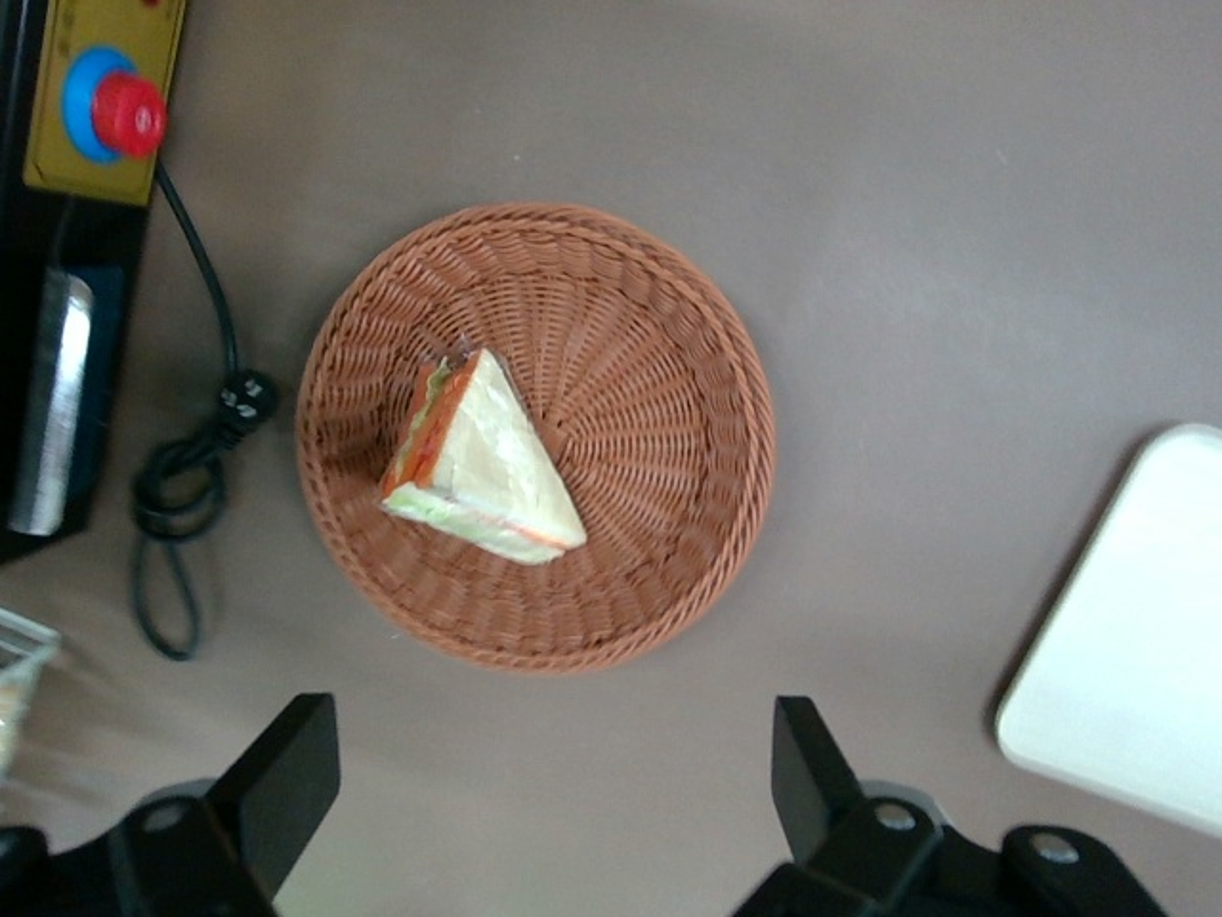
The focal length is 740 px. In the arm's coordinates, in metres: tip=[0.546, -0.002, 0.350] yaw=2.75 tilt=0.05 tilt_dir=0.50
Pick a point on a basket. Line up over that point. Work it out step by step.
Basket: at (650, 365)
Going straight down, the gripper lands at: (611, 444)
Offset right in the image: about 0.024 m
Offset up in the image: about 0.051 m
Image right, in the arm's axes = (cos(yaw), sin(yaw)) = (cos(2.75), sin(2.75)) = (-0.924, 0.382)
Image up, in the arm's axes = (-sin(yaw), cos(yaw)) = (-0.382, -0.924)
Move = offset right * image right + offset up * image up = 0.024 * (-0.924, 0.382) + 0.051 * (-0.382, -0.924) = (-0.042, -0.038) m
New position = tip + move = (0.546, -0.002) + (-0.042, -0.038) = (0.504, -0.040) m
Distance to move = sqrt((-0.042)^2 + (-0.038)^2) = 0.057 m
Lined up already (within 0.02 m)? 0.057 >= 0.02, so no
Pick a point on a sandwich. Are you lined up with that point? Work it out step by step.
Sandwich: at (482, 465)
Going straight down, the gripper lands at: (611, 444)
Offset right in the image: about -0.069 m
Offset up in the image: about 0.003 m
Image right, in the arm's axes = (cos(yaw), sin(yaw)) = (cos(2.75), sin(2.75)) = (-0.924, 0.382)
Image up, in the arm's axes = (-sin(yaw), cos(yaw)) = (-0.382, -0.924)
Move = offset right * image right + offset up * image up = -0.069 * (-0.924, 0.382) + 0.003 * (-0.382, -0.924) = (0.063, -0.029) m
New position = tip + move = (0.546, -0.002) + (0.063, -0.029) = (0.609, -0.031) m
Distance to move = sqrt(0.063^2 + (-0.029)^2) = 0.069 m
Lined up (within 0.02 m)? 0.069 >= 0.02, so no
